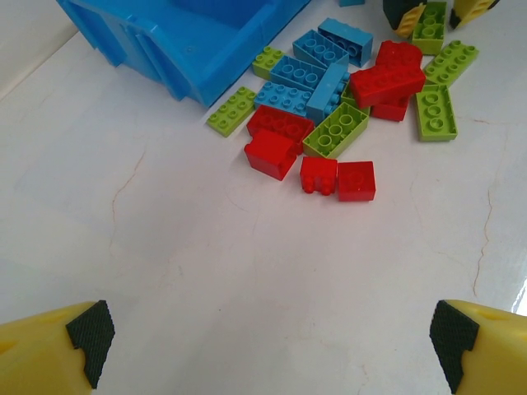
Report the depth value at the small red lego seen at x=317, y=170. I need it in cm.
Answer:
29.2 centimeters.
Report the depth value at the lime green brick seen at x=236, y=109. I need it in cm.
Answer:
37.2 centimeters.
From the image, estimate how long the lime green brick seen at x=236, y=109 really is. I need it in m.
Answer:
0.062 meters.
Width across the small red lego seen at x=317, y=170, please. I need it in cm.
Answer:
3.2 centimeters.
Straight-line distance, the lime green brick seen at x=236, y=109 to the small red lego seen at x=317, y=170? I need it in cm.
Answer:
13.7 centimeters.
